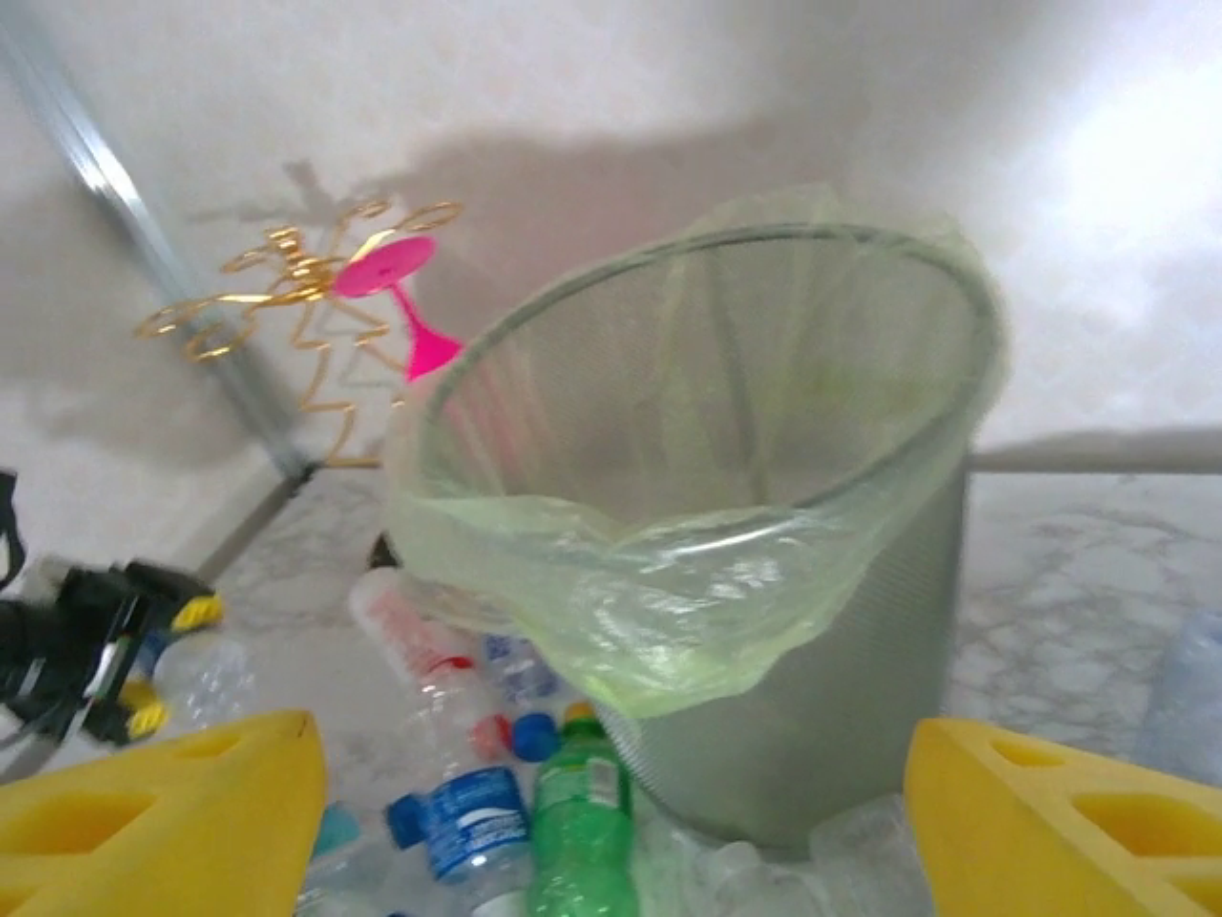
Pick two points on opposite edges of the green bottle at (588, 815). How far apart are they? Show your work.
Actual span ≈ 5.9 cm
Edges: (531, 815), (632, 815)
Apparent span = 632 - 531 = 101 px
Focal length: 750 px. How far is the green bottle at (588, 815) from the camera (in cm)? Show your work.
Distance from the camera = focal length * actual span / apparent span = 750 * 5.9 / 101 = 43.8 cm
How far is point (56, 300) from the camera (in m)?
0.73
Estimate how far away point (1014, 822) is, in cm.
7.0
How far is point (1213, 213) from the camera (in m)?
0.48
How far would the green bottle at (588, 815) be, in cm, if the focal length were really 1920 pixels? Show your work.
Distance from the camera = focal length * actual span / apparent span = 1920 * 5.9 / 101 = 112.2 cm
